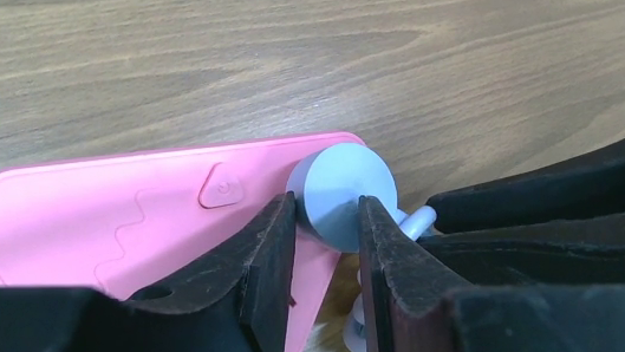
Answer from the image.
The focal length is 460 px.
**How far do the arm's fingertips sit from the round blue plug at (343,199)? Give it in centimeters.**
0.6 cm.

